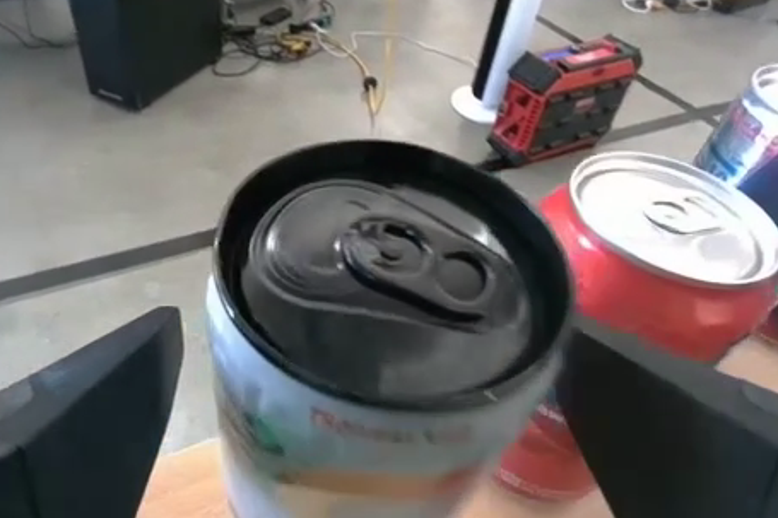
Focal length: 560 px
Q: Is the red can at [652, 248] within 20 centimetres of the gripper's fingertips by straight-line distance?
A: No
B: Yes
A: B
Q: which direction in depth does the black-topped can at [387, 293] travel to get to the red can at [652, 248]: farther from the camera or closer to it?
A: farther
B: closer
A: A
Q: up or down in the image to move the gripper away from the black-topped can at [387, 293]?
A: down
B: up
A: A
Q: Relative to the red can at [652, 248], tell me if the black-topped can at [387, 293] is right or left in the image.
A: right
B: left
A: B
